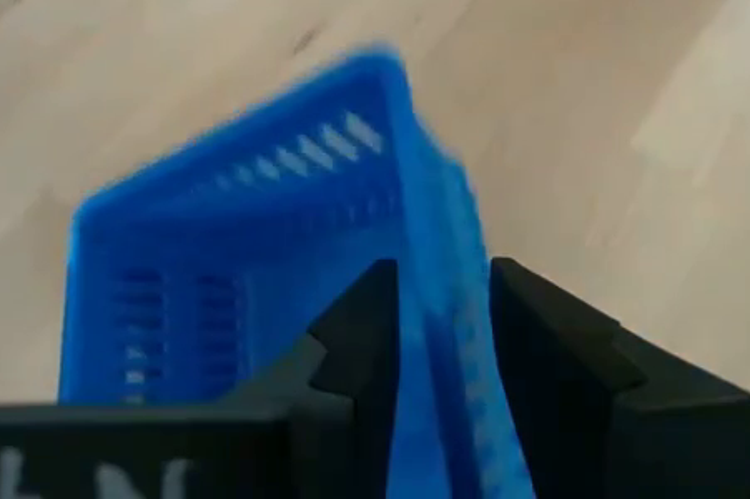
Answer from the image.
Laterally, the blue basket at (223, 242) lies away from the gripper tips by 7.3 centimeters left.
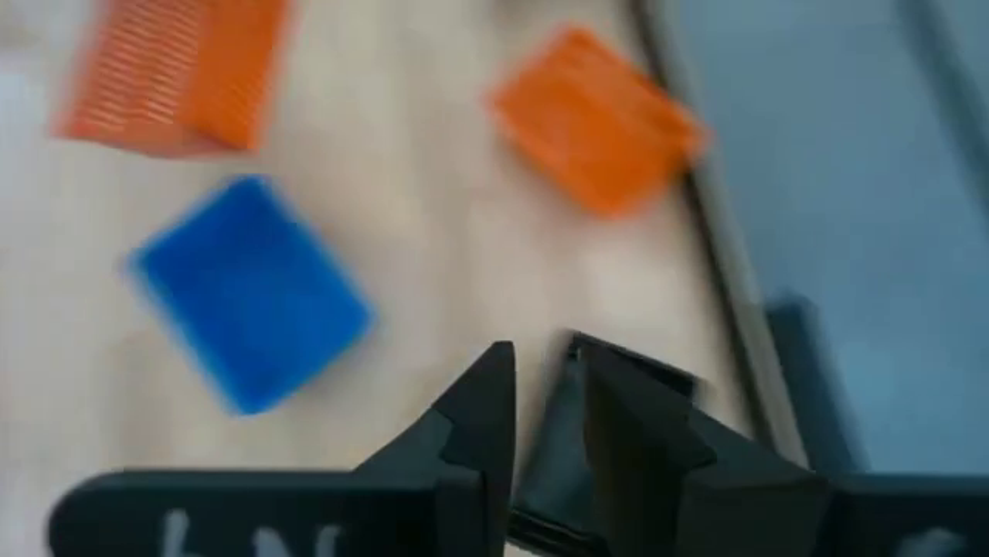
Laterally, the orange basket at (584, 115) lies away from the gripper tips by 7.6 centimeters right.
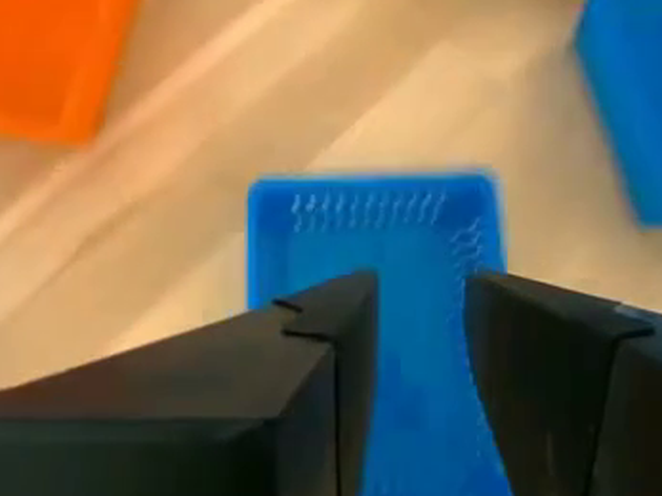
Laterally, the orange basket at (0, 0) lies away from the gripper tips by 22.1 centimeters left.
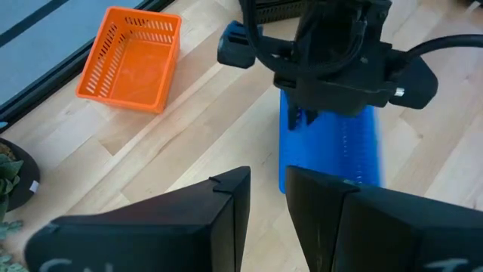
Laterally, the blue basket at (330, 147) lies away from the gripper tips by 12.0 centimeters right.
